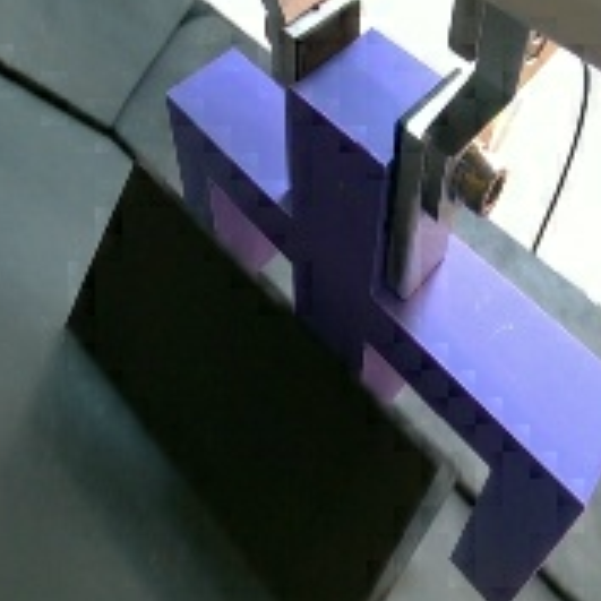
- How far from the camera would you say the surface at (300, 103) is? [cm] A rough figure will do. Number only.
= 13
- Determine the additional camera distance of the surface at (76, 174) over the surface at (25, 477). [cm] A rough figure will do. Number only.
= 22
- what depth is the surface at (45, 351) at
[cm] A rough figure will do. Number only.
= 16
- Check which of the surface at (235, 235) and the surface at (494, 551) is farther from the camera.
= surface at (235, 235)
